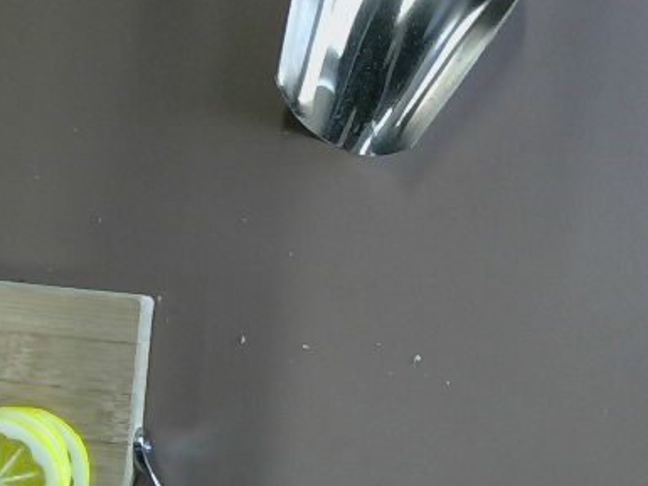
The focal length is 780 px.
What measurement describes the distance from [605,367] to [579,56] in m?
0.14

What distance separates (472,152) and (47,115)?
0.653ft

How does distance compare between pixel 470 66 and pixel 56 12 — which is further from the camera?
pixel 56 12

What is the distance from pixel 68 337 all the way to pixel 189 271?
0.195ft

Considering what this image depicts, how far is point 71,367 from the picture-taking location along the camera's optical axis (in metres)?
0.35

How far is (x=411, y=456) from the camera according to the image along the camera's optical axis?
14.14 inches

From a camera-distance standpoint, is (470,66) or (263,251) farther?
(263,251)

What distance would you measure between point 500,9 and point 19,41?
0.22 m

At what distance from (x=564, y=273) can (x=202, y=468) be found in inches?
7.46

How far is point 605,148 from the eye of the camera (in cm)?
35.0

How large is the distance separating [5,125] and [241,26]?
0.394 feet

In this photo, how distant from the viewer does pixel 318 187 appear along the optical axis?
36.1 centimetres

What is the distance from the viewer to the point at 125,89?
368mm

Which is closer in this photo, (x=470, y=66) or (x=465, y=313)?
(x=470, y=66)

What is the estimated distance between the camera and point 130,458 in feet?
1.16

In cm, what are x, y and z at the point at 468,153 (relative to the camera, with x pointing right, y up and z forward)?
(6.7, 4.1, 35.5)

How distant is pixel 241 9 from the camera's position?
363 mm

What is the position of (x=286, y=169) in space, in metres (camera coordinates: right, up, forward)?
(-0.017, 0.035, 0.363)

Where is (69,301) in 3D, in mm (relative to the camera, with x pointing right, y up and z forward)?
(-113, -26, 355)

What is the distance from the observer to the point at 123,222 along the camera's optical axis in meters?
0.37

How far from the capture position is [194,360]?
0.37 meters
